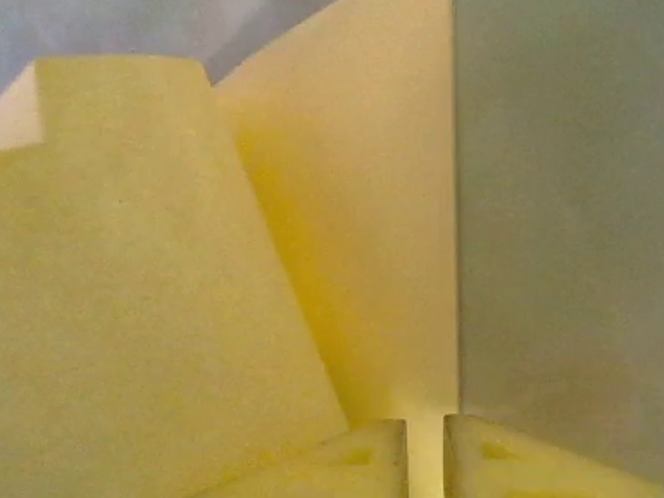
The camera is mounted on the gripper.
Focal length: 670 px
the spot at pixel (614, 312) distance to camera:
7.7 centimeters
the spot at pixel (556, 269) distance to camera:
8.1 centimeters
the spot at pixel (625, 329) distance to camera:
7.7 centimeters
the spot at pixel (350, 230) distance to camera:
10.6 centimeters
